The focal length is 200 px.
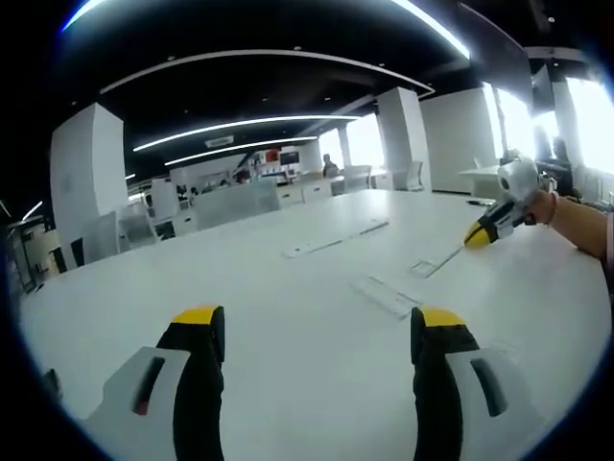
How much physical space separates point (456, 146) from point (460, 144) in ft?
0.43

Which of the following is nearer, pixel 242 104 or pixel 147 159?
pixel 242 104

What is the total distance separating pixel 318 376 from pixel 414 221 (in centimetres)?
47.1

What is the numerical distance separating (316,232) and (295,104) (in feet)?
13.25

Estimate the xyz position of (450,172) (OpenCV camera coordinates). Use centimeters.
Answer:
(294.6, -117.6, 359.7)

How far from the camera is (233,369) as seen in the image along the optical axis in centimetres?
16.3

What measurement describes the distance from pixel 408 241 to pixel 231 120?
451.1 cm

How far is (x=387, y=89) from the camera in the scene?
328.2 centimetres

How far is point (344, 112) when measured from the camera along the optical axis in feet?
14.27

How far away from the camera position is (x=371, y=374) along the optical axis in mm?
141

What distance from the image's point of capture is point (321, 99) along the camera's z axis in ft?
11.87

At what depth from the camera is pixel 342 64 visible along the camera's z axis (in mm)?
2421

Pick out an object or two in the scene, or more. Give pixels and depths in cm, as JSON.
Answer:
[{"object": "desk", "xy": [288, 317], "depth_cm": 24.4}]

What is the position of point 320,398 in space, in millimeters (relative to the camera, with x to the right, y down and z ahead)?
(5, 144, 125)

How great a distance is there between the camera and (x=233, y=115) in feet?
11.62

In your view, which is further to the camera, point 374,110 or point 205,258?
point 374,110

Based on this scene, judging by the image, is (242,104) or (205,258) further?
(242,104)

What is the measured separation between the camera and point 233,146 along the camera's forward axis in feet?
15.02
